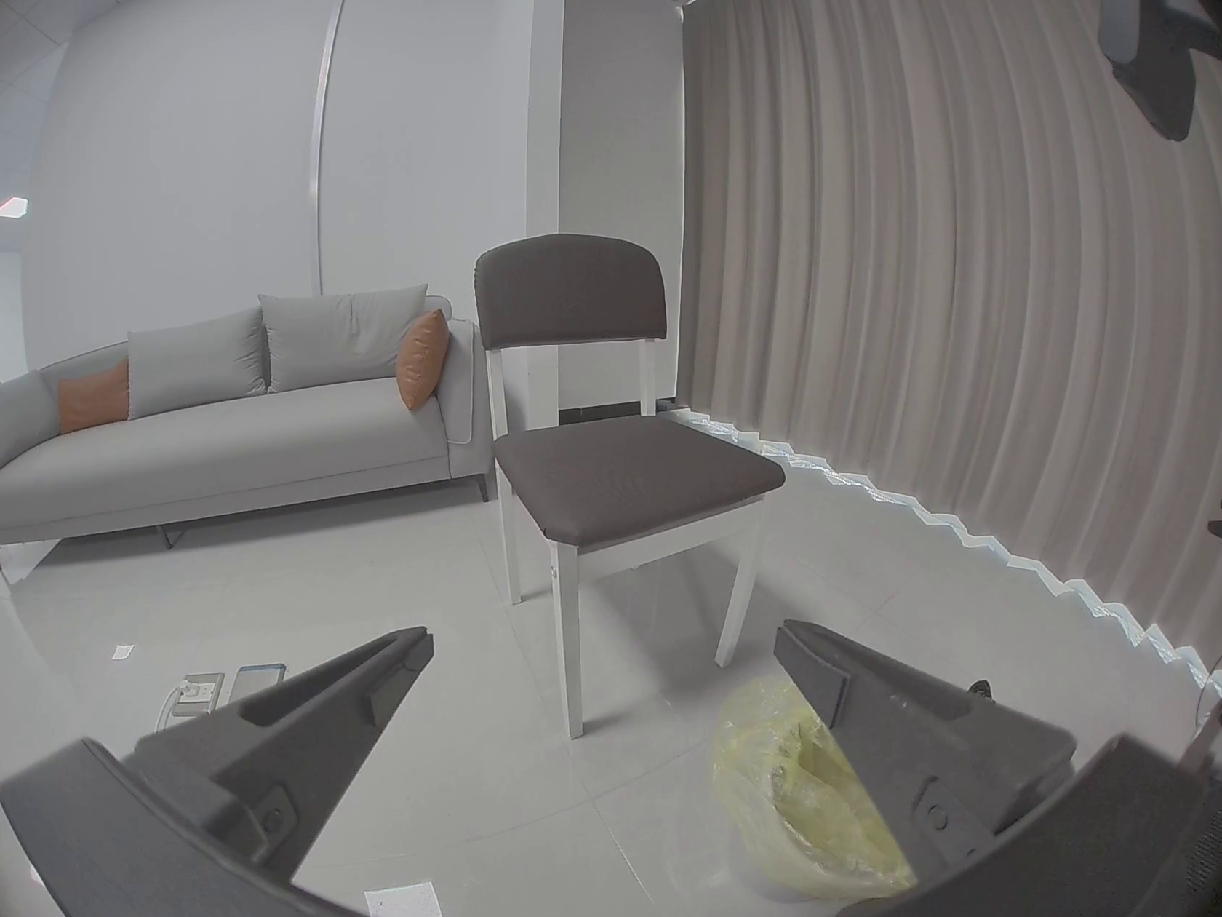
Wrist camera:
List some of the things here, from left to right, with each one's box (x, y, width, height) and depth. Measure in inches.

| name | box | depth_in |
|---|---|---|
| gray cushion | [260, 285, 166, 107] | 50.2 |
| orange pillow | [396, 310, 53, 101] | 40.2 |
| brown cushioned chair | [475, 234, 310, 504] | 17.5 |
| gray cushion | [494, 416, 291, 131] | 19.1 |

